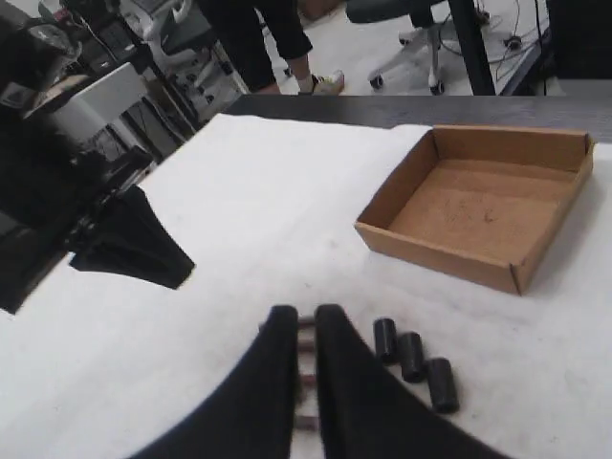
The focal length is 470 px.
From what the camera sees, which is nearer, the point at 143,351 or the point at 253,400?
the point at 253,400

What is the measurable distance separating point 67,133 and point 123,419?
1.005ft

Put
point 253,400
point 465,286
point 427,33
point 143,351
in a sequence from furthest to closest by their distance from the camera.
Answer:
1. point 427,33
2. point 143,351
3. point 465,286
4. point 253,400

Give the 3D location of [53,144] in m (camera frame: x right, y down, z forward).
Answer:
(-0.156, -0.039, 0.290)

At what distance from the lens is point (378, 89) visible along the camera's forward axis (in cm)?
222.8

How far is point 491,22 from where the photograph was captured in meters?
2.23

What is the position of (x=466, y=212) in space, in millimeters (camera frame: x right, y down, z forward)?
(152, 5, 449)

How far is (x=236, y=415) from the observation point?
0.230 ft

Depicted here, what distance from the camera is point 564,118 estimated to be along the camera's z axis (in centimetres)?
48.9

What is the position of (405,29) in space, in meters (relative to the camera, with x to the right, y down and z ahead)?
(0.540, -0.980, 2.577)

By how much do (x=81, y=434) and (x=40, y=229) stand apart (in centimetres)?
28.4

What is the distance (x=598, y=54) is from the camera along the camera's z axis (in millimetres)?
1550

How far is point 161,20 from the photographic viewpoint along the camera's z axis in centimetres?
242.5

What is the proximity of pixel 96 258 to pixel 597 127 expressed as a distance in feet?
1.51

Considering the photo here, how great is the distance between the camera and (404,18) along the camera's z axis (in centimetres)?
269.6

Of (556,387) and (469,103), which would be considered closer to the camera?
(556,387)

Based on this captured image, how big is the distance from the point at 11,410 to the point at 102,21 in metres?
1.79

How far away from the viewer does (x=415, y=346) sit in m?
0.35

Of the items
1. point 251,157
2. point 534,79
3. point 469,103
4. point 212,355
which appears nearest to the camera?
point 212,355

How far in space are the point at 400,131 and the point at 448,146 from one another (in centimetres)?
9.9

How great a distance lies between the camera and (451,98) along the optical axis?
0.60 meters

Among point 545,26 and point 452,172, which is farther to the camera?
point 545,26

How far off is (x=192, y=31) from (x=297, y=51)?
0.75 m
